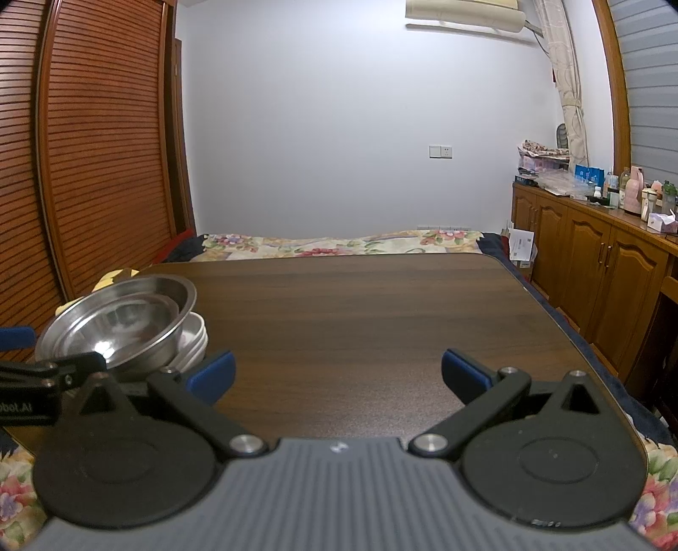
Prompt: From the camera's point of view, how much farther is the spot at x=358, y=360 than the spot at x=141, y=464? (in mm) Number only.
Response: 234

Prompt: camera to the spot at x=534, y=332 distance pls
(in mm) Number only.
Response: 283

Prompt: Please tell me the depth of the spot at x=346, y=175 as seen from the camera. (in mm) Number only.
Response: 2151

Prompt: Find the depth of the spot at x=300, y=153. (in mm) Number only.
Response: 2118

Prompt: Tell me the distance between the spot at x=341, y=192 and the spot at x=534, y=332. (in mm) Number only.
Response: 2045

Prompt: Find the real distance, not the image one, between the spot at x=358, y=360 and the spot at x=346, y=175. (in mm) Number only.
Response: 2044

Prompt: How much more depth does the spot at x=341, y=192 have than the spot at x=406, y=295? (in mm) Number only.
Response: 1820

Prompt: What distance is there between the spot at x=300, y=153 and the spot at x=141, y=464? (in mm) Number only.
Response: 2293

